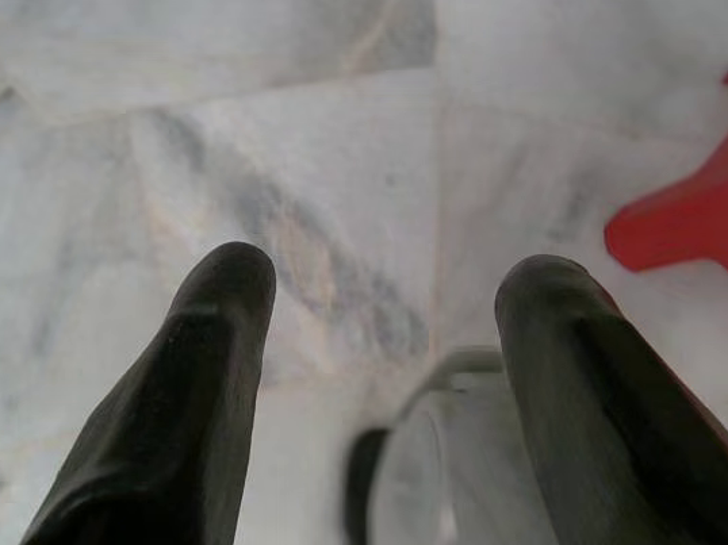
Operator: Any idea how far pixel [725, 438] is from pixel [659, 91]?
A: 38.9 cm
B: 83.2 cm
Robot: B
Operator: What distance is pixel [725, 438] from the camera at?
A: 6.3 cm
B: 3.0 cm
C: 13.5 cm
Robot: A
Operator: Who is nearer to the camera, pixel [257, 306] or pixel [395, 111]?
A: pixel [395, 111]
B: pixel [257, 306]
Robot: B
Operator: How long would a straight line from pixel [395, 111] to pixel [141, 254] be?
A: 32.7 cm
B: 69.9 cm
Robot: A
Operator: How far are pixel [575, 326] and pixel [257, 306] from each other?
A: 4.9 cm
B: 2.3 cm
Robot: A
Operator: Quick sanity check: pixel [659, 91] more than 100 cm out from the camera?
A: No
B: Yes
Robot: A
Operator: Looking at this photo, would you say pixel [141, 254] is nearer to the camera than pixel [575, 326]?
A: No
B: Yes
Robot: A
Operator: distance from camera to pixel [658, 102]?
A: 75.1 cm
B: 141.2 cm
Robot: A
